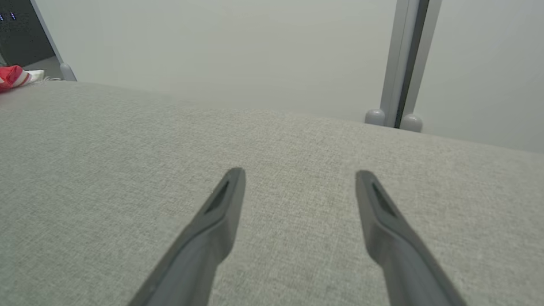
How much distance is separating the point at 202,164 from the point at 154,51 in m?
0.623

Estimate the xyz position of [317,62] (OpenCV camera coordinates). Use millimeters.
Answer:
(91, -180, 558)

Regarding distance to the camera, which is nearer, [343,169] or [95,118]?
[343,169]

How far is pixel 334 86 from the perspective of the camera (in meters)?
0.567

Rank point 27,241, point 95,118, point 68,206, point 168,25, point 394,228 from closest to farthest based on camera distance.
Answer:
point 394,228 → point 27,241 → point 68,206 → point 95,118 → point 168,25

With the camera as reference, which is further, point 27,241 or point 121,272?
point 27,241

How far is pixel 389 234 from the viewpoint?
0.074 metres

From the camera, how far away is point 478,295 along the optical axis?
123 mm

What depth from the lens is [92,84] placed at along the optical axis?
451mm

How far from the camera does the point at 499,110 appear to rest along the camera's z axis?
0.448 meters

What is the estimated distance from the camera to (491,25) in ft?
1.297

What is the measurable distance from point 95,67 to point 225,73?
47.9 centimetres

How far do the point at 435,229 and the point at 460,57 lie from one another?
1.348 feet

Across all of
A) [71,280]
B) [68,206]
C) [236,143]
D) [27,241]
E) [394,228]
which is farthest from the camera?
[236,143]

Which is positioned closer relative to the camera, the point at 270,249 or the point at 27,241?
the point at 270,249

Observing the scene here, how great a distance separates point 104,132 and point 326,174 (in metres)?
0.224

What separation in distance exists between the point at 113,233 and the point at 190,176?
62 mm

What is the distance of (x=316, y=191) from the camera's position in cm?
19.4

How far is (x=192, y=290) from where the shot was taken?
0.217 feet

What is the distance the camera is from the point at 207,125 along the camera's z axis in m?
0.297

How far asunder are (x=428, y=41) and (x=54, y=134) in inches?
20.99

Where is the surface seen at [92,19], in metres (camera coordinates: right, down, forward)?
(-0.474, -0.354, 0.788)

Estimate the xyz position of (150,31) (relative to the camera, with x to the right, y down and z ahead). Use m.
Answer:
(-0.294, -0.294, 0.717)
